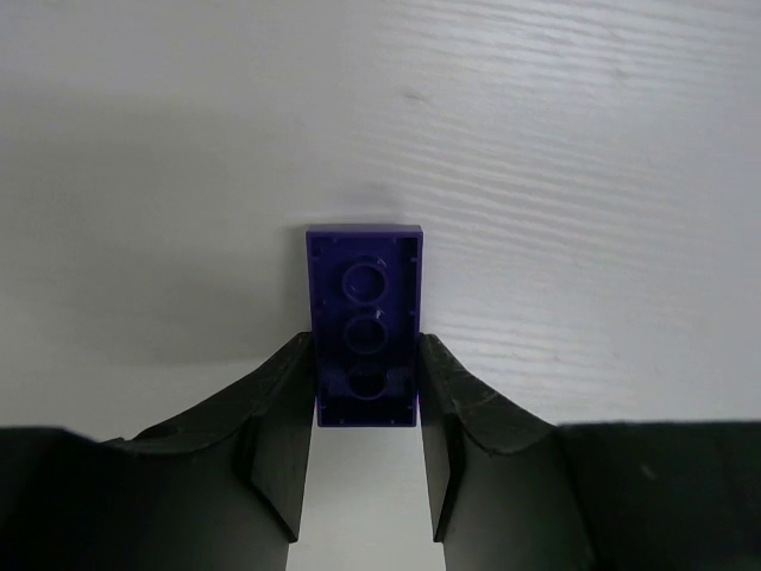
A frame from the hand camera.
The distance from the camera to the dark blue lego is 131 mm.
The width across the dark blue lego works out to 31 mm.
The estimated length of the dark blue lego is 62 mm.
